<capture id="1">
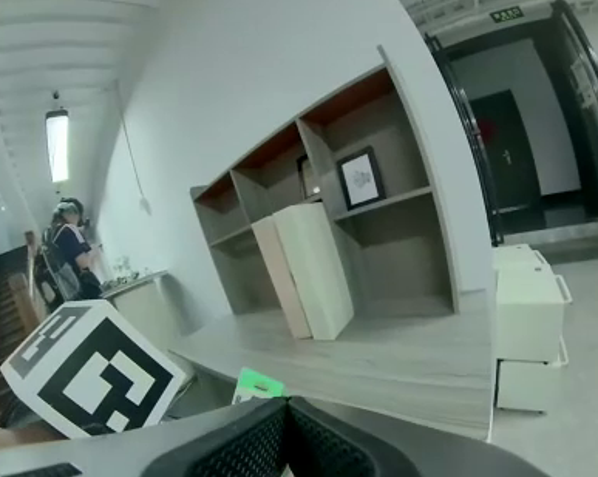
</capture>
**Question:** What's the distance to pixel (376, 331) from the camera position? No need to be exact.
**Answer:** 46 centimeters.

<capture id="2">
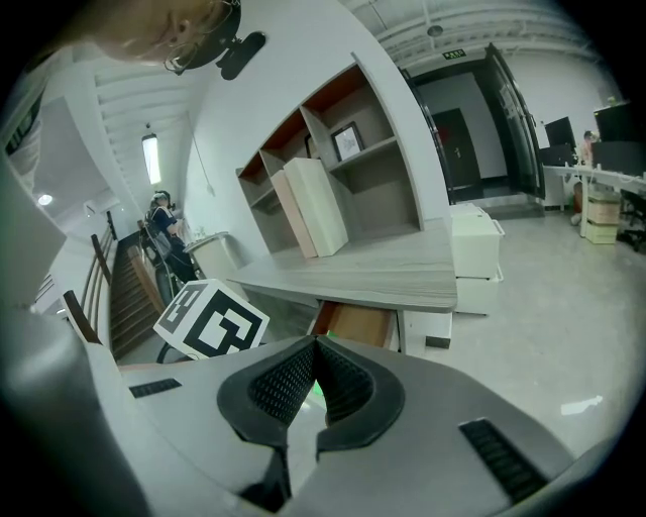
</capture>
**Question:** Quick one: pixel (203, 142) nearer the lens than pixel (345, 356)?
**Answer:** No.

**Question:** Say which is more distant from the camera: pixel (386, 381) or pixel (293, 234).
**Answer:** Pixel (293, 234).

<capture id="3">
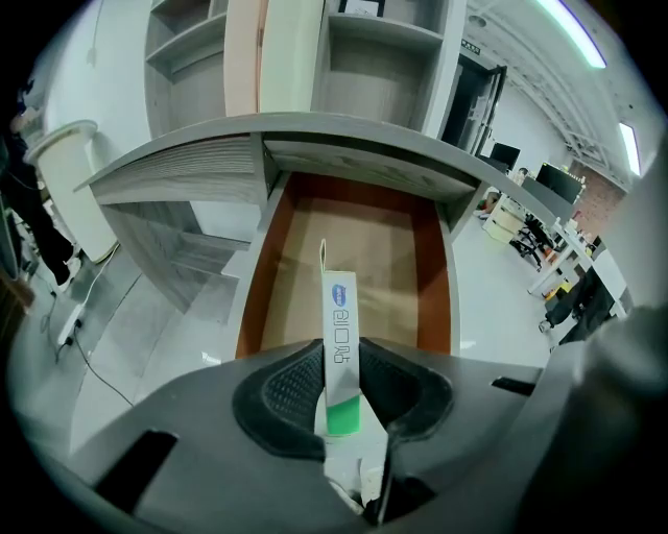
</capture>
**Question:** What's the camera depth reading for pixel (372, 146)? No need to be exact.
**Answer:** 10 centimeters.

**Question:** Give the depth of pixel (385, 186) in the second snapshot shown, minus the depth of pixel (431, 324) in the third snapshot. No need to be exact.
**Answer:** 35 centimeters.

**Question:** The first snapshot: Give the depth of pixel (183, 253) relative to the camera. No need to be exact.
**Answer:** 131 centimeters.

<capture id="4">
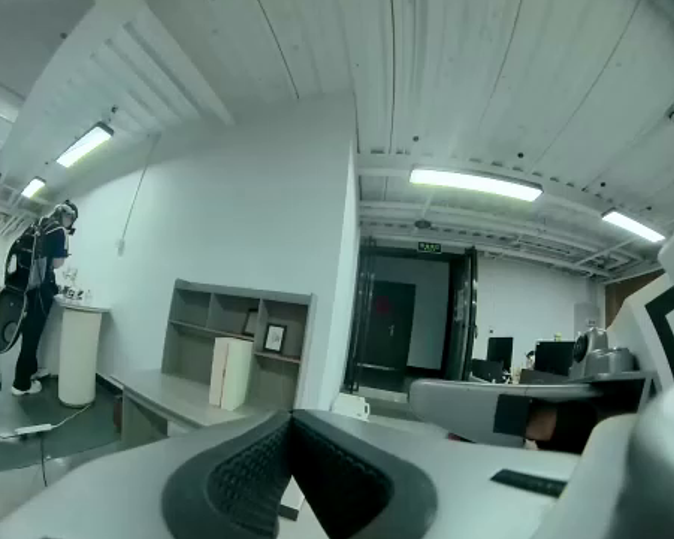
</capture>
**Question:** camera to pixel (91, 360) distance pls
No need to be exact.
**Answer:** 87 centimeters.

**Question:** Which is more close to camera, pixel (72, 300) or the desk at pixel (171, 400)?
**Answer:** The desk at pixel (171, 400).

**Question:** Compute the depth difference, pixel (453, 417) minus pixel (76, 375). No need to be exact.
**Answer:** -63 centimeters.

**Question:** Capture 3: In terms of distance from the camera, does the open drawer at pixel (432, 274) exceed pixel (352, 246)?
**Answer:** No.

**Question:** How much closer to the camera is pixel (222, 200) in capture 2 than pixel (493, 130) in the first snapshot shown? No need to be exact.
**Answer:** 96 centimeters.

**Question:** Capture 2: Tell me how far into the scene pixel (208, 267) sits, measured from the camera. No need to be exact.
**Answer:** 114 centimeters.

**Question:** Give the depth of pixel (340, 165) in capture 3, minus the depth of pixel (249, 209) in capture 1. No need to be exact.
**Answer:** -62 centimeters.

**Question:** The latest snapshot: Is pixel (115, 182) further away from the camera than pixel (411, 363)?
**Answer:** No.

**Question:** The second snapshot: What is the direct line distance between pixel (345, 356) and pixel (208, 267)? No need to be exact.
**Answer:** 146 centimeters.

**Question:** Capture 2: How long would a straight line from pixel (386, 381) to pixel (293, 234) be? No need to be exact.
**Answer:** 88 centimeters.

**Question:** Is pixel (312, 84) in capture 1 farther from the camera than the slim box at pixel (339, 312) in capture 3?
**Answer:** Yes.

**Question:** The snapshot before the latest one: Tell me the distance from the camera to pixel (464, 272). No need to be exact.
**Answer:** 55 centimeters.

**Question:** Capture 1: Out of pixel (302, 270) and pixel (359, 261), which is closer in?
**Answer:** Pixel (302, 270).

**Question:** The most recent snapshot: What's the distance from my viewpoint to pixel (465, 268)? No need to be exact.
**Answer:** 349 centimeters.

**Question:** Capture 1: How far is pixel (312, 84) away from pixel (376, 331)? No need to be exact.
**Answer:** 68 centimeters.

